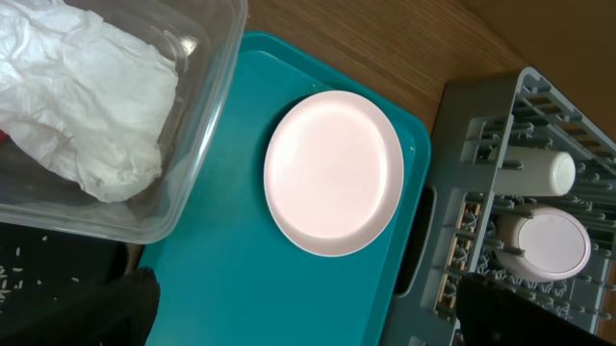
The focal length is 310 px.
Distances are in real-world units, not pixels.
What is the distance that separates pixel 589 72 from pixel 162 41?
656 millimetres

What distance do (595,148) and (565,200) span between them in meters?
0.119

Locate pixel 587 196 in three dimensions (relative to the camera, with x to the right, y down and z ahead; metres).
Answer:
(0.566, 0.046, 0.629)

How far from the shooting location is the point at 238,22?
0.693 ft

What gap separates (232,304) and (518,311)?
30.6cm

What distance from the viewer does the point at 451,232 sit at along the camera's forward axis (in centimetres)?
38.2

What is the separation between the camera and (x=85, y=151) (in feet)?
0.757

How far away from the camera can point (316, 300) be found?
1.223ft

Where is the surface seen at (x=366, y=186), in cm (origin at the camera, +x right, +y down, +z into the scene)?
(7.1, 1.6, 39.3)

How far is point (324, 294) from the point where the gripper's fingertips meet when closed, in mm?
305

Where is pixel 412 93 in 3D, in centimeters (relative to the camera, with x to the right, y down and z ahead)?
(14.1, -11.1, 42.9)

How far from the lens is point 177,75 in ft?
0.927

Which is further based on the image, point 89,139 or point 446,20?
point 446,20

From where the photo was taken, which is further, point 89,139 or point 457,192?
point 457,192

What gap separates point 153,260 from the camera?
28.6 centimetres

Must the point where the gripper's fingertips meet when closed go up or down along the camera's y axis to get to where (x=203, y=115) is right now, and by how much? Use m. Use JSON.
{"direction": "up", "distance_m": 0.072}

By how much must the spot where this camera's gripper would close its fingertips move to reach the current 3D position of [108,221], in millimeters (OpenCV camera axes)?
(-123, -4, 95)

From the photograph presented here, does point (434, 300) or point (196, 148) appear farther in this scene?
point (434, 300)

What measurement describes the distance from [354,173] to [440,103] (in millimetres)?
185

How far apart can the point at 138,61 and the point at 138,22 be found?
0.155 ft

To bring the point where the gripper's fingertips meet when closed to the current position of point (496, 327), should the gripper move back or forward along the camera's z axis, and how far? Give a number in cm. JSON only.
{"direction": "back", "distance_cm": 1.8}

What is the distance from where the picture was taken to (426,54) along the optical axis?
1.433 ft

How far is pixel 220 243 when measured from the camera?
318 mm

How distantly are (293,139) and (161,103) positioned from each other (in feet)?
0.446

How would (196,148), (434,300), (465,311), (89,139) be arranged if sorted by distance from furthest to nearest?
(434,300) > (89,139) > (196,148) > (465,311)

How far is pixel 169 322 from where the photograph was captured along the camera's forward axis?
0.299 metres

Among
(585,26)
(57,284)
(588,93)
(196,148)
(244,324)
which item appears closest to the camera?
(196,148)
